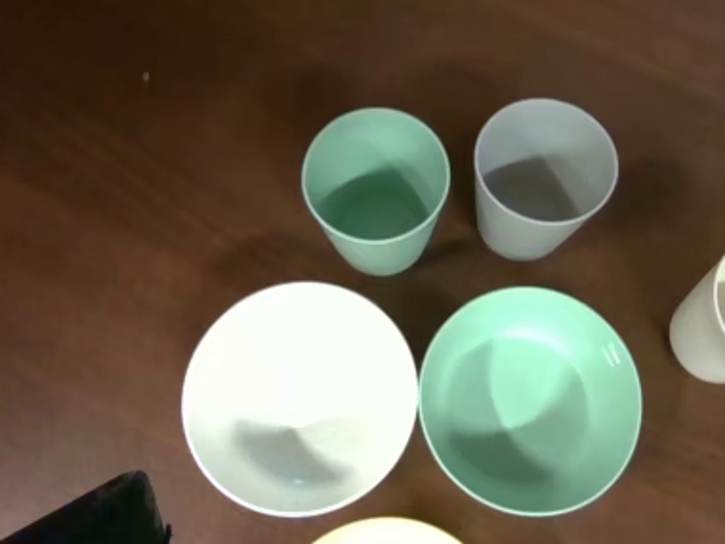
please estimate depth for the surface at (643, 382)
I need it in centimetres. 35.9 centimetres
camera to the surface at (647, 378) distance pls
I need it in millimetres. 360 millimetres
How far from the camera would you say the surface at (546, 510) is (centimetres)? 30.3 centimetres
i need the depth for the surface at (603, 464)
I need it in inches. 12.5 inches
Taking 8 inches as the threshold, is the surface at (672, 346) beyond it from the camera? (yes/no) yes
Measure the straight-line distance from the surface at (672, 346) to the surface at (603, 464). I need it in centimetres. 9.6 centimetres
